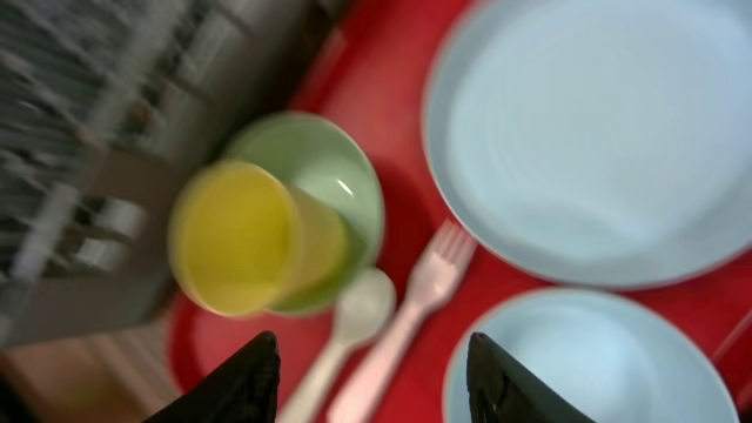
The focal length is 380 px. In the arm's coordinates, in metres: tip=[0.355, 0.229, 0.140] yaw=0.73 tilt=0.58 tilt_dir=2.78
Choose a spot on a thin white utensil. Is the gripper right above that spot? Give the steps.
Thin white utensil: pixel (444, 260)
Going straight down, the gripper lands at: (441, 285)
Gap right in the picture: about 0.001 m
Gap up in the picture: about 0.015 m
Picture right, in the arm's axes = (cos(yaw), sin(yaw)) = (cos(0.73), sin(0.73)) = (0.745, 0.667)
Picture up, in the arm's axes = (-sin(yaw), cos(yaw)) = (-0.667, 0.745)
Move = gap right * picture right + gap up * picture up = 0.001 * (0.745, 0.667) + 0.015 * (-0.667, 0.745) = (-0.009, 0.012) m
Goal = tip + move = (0.355, 0.229) + (-0.009, 0.012) = (0.346, 0.241) m
Distance to move = sqrt((-0.009)^2 + 0.012^2) = 0.015 m
Lined up (within 0.02 m)? 0.015 < 0.02, so yes
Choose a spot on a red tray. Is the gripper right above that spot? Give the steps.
Red tray: pixel (361, 89)
Going straight down, the gripper lands at: (441, 285)
Gap right in the picture: about -0.057 m
Gap up in the picture: about 0.133 m
Picture right, in the arm's axes = (cos(yaw), sin(yaw)) = (cos(0.73), sin(0.73)) = (0.745, 0.667)
Picture up, in the arm's axes = (-sin(yaw), cos(yaw)) = (-0.667, 0.745)
Move = gap right * picture right + gap up * picture up = -0.057 * (0.745, 0.667) + 0.133 * (-0.667, 0.745) = (-0.131, 0.061) m
Goal = tip + move = (0.355, 0.229) + (-0.131, 0.061) = (0.224, 0.290) m
Distance to move = sqrt((-0.131)^2 + 0.061^2) = 0.145 m
Lined up (within 0.02 m)? 0.145 >= 0.02, so no
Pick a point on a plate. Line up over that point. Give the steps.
Plate: pixel (589, 107)
Going straight down, the gripper lands at: (441, 285)
Gap right in the picture: about 0.085 m
Gap up in the picture: about 0.105 m
Picture right, in the arm's axes = (cos(yaw), sin(yaw)) = (cos(0.73), sin(0.73)) = (0.745, 0.667)
Picture up, in the arm's axes = (-sin(yaw), cos(yaw)) = (-0.667, 0.745)
Move = gap right * picture right + gap up * picture up = 0.085 * (0.745, 0.667) + 0.105 * (-0.667, 0.745) = (-0.007, 0.135) m
Goal = tip + move = (0.355, 0.229) + (-0.007, 0.135) = (0.348, 0.364) m
Distance to move = sqrt((-0.007)^2 + 0.135^2) = 0.135 m
Lined up already (within 0.02 m)? 0.135 >= 0.02, so no
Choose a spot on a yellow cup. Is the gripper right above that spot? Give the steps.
Yellow cup: pixel (256, 236)
Going straight down, the gripper lands at: (441, 285)
Gap right in the picture: about -0.107 m
Gap up in the picture: about 0.029 m
Picture right, in the arm's axes = (cos(yaw), sin(yaw)) = (cos(0.73), sin(0.73)) = (0.745, 0.667)
Picture up, in the arm's axes = (-sin(yaw), cos(yaw)) = (-0.667, 0.745)
Move = gap right * picture right + gap up * picture up = -0.107 * (0.745, 0.667) + 0.029 * (-0.667, 0.745) = (-0.099, -0.050) m
Goal = tip + move = (0.355, 0.229) + (-0.099, -0.050) = (0.256, 0.179) m
Distance to move = sqrt((-0.099)^2 + (-0.050)^2) = 0.111 m
Lined up (within 0.02 m)? 0.111 >= 0.02, so no
